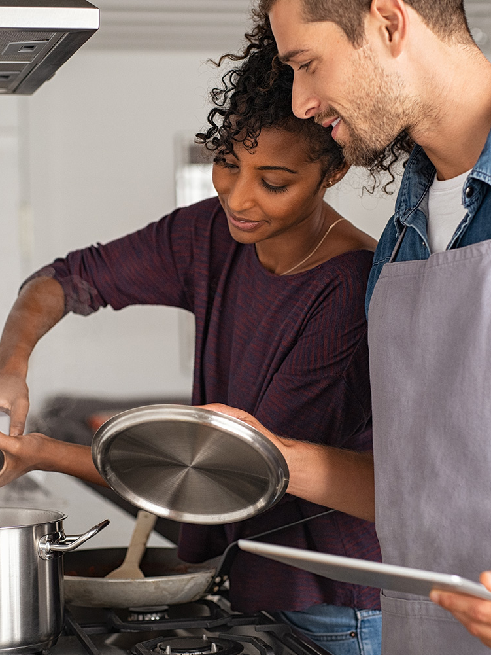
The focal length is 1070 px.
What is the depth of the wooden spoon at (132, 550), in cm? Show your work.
Edge pixels: (154, 514), (121, 579)
Actual size parallel to the image plane ≈ 10.9 cm
Size in pixels = sqrt((154 - 121)^2 + (579 - 514)^2) = 73 px
Distance = focal length * actual size / size in pixels = 1070 * 10.9 / 73 = 159.8 cm
